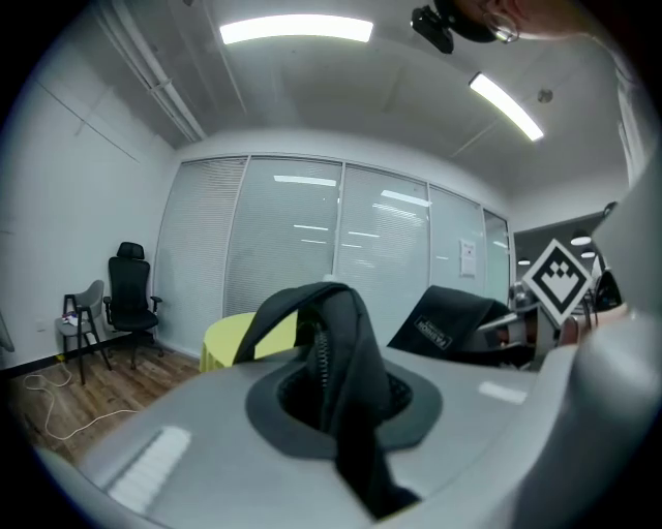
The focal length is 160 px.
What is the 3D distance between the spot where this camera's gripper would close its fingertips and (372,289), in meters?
1.52

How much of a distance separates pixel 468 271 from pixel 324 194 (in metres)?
2.11

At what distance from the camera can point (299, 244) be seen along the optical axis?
151.1 centimetres

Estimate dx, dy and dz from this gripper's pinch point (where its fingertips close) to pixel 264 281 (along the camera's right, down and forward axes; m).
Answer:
(-0.677, 0.120, 1.333)

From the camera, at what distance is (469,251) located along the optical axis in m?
1.76

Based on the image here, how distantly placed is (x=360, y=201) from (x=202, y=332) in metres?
2.25

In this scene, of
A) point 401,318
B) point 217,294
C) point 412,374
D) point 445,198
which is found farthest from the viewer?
point 445,198

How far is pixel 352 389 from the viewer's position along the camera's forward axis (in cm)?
6.2

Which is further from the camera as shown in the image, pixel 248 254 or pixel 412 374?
pixel 248 254

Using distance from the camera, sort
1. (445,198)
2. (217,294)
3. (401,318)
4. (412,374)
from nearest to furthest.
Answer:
(412,374) → (217,294) → (401,318) → (445,198)

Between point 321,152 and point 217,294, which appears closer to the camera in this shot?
point 217,294

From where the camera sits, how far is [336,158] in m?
1.61

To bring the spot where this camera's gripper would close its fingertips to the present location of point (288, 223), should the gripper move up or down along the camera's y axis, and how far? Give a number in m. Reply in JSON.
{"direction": "up", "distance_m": 0.460}

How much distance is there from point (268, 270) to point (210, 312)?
0.80 metres

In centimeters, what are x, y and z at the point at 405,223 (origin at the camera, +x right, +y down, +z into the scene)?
(83.9, -46.3, 166.7)

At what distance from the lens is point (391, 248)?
1619 mm

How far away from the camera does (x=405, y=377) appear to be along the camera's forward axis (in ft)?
0.21

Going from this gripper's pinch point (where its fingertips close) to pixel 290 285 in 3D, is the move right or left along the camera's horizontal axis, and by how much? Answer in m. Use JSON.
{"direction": "left", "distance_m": 0.421}

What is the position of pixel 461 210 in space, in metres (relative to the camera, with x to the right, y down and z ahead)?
(1.847, -0.772, 1.798)

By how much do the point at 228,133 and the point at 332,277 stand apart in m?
2.34

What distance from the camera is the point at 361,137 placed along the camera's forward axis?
1.69 meters

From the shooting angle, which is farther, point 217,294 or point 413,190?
point 413,190

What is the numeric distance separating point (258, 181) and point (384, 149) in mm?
1618

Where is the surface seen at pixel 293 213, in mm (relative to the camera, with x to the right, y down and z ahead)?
(-405, -518, 1526)

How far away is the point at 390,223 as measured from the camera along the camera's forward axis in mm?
1642

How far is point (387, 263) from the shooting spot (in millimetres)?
1599
